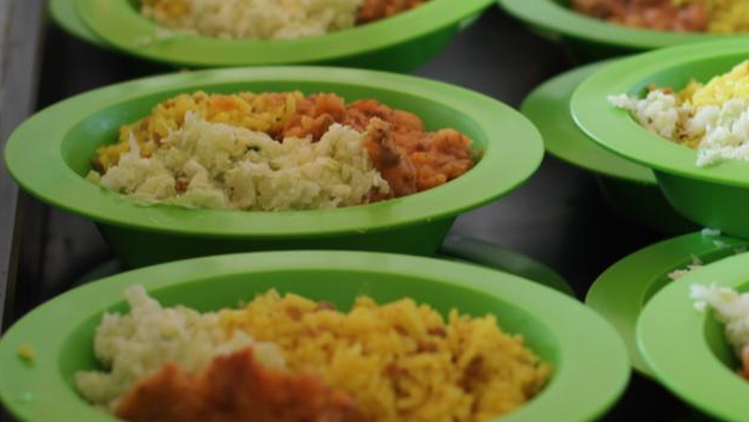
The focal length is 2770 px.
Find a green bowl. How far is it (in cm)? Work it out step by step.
Location: (232, 231)
Opposite edges: (6, 167), (539, 163)
Size in the image = sqrt((539 - 6)^2 + (167 - 163)^2) = 533 px
Physical size: about 22.3 cm
Depth = focal length * physical size / size in the image = 2770 * 22.3 / 533 = 115.9 cm
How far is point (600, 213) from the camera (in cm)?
129.3
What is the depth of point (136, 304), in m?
1.078
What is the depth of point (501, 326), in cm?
109.3
